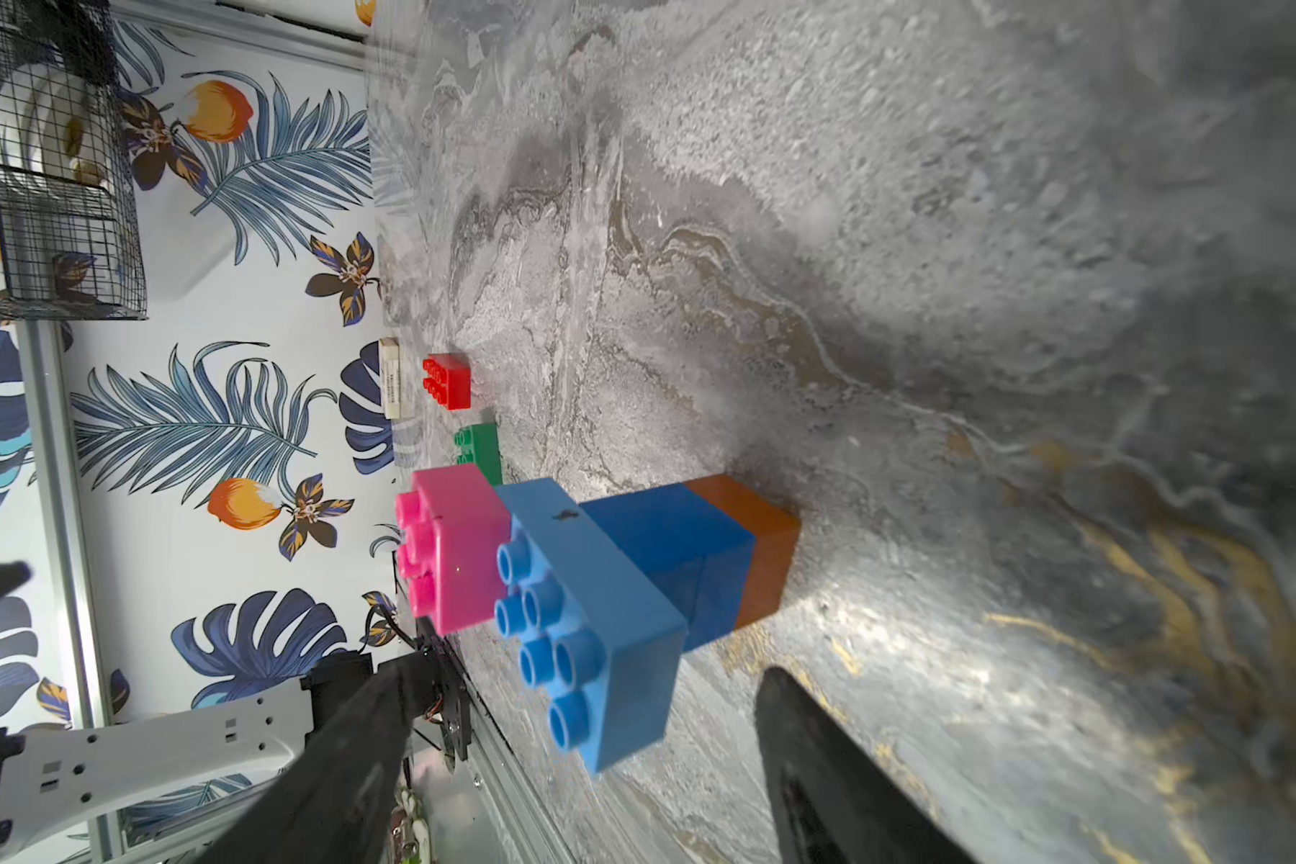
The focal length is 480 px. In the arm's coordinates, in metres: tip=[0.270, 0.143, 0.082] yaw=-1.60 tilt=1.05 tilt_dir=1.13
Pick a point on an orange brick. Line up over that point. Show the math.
Orange brick: at (775, 529)
Where the gripper would land: (591, 697)
Error right in the image ≈ -0.009 m, after correcting for the viewing angle (in raw pixels, the point is right of the landing spot)
Error up in the image ≈ 0.019 m
Image right, in the arm's axes = (cos(yaw), sin(yaw)) = (cos(-1.60), sin(-1.60)) = (-0.029, -1.000)
Image up, in the arm's axes = (-sin(yaw), cos(yaw)) = (1.000, -0.029)
Move = error right * image right + error up * image up = -0.009 * (-0.029, -1.000) + 0.019 * (1.000, -0.029) = (0.019, 0.008) m
New position = tip + move = (0.270, 0.143) + (0.019, 0.008) = (0.289, 0.151) m
Length of the move = sqrt(0.019^2 + 0.008^2) = 0.021 m
Already lined up (within 0.02 m)? 0.021 >= 0.02, so no
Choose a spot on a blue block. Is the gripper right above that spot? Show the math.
Blue block: at (597, 625)
Where the gripper would land: (591, 697)
Error right in the image ≈ 0.001 m
Error up in the image ≈ 0.014 m
Image right, in the arm's axes = (cos(yaw), sin(yaw)) = (cos(-1.60), sin(-1.60)) = (-0.029, -1.000)
Image up, in the arm's axes = (-sin(yaw), cos(yaw)) = (1.000, -0.029)
Move = error right * image right + error up * image up = 0.001 * (-0.029, -1.000) + 0.014 * (1.000, -0.029) = (0.014, -0.001) m
New position = tip + move = (0.270, 0.143) + (0.014, -0.001) = (0.284, 0.142) m
Length of the move = sqrt(0.014^2 + (-0.001)^2) = 0.014 m
Lined up (within 0.02 m)? 0.014 < 0.02, so yes
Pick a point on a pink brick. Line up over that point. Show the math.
Pink brick: at (453, 514)
Where the gripper would land: (591, 697)
Error right in the image ≈ -0.045 m
Error up in the image ≈ 0.026 m
Image right, in the arm's axes = (cos(yaw), sin(yaw)) = (cos(-1.60), sin(-1.60)) = (-0.029, -1.000)
Image up, in the arm's axes = (-sin(yaw), cos(yaw)) = (1.000, -0.029)
Move = error right * image right + error up * image up = -0.045 * (-0.029, -1.000) + 0.026 * (1.000, -0.029) = (0.027, 0.044) m
New position = tip + move = (0.270, 0.143) + (0.027, 0.044) = (0.297, 0.187) m
Length of the move = sqrt(0.027^2 + 0.044^2) = 0.052 m
Already lined up (within 0.02 m)? 0.052 >= 0.02, so no
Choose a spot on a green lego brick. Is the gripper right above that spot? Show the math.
Green lego brick: at (477, 439)
Where the gripper would land: (591, 697)
Error right in the image ≈ -0.248 m
Error up in the image ≈ 0.013 m
Image right, in the arm's axes = (cos(yaw), sin(yaw)) = (cos(-1.60), sin(-1.60)) = (-0.029, -1.000)
Image up, in the arm's axes = (-sin(yaw), cos(yaw)) = (1.000, -0.029)
Move = error right * image right + error up * image up = -0.248 * (-0.029, -1.000) + 0.013 * (1.000, -0.029) = (0.020, 0.248) m
New position = tip + move = (0.270, 0.143) + (0.020, 0.248) = (0.290, 0.391) m
Length of the move = sqrt(0.020^2 + 0.248^2) = 0.249 m
Lined up (within 0.02 m)? 0.249 >= 0.02, so no
